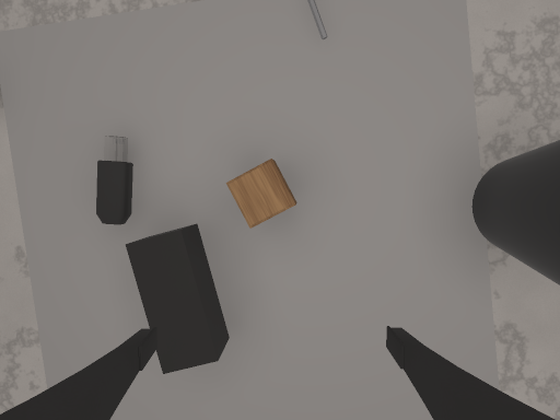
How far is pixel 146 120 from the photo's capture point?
0.789 feet

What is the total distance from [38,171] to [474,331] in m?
0.291

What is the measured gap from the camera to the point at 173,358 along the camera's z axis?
215 mm

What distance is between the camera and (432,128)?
0.230 meters

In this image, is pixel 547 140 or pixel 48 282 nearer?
pixel 547 140

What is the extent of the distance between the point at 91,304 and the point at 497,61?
0.291 meters

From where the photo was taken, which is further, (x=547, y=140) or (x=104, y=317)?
(x=104, y=317)

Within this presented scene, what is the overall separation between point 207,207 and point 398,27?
15.7 centimetres

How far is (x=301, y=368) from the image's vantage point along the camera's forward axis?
0.244 m

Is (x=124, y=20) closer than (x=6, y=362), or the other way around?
(x=124, y=20)

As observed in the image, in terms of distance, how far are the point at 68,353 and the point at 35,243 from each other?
76mm

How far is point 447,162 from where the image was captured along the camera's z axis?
231 millimetres

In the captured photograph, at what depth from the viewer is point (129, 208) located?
239mm

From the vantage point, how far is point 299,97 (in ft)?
0.767

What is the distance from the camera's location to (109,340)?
0.251 metres

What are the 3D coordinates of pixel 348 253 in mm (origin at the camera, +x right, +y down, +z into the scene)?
(42, 27, 238)

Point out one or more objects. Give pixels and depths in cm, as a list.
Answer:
- block (261, 193): 21.0 cm
- plug (114, 182): 23.0 cm

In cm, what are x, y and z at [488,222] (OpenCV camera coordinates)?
(11.2, 0.7, 20.7)
